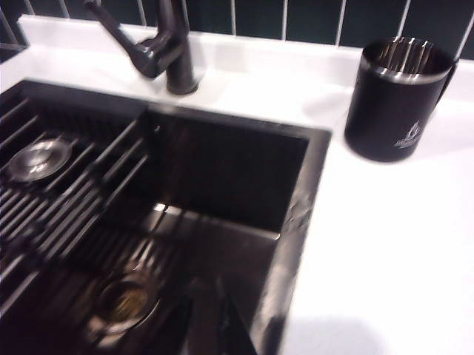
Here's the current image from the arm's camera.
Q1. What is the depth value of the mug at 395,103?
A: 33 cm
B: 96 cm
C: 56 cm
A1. A

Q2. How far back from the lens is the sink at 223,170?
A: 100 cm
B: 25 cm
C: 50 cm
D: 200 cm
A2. C

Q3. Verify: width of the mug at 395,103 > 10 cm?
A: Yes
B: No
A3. B

